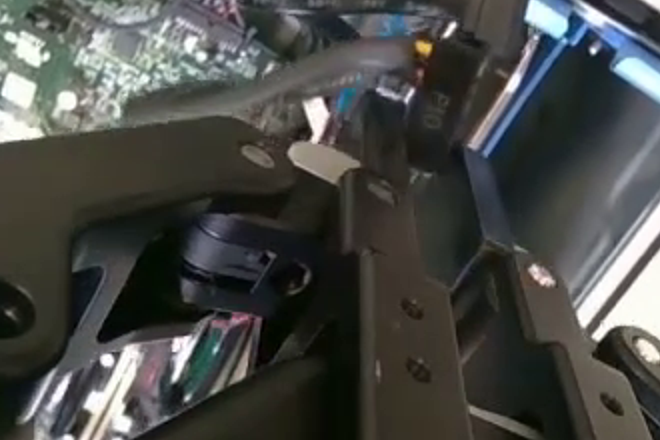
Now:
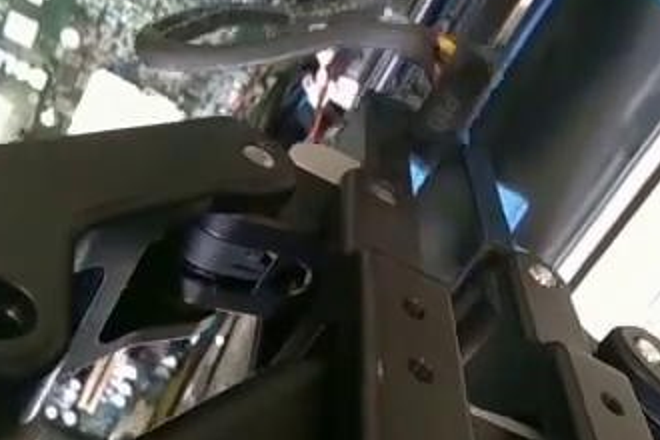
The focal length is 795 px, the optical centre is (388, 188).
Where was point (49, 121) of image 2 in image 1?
hidden
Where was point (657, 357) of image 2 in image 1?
on the gripper
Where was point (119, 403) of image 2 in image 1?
out of view
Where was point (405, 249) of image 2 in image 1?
on the gripper
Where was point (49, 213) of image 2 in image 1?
on the gripper
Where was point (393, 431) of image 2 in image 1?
on the gripper
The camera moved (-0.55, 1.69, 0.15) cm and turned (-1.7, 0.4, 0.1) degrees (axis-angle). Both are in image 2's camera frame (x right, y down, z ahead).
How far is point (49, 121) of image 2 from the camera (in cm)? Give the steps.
Match in image 1: hidden, so can't triangulate
Estimated depth ≈ 37.0 cm
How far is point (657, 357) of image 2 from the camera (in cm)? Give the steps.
Match in image 1: it moves with the camera, so can't triangulate
Estimated depth ≈ 11.6 cm
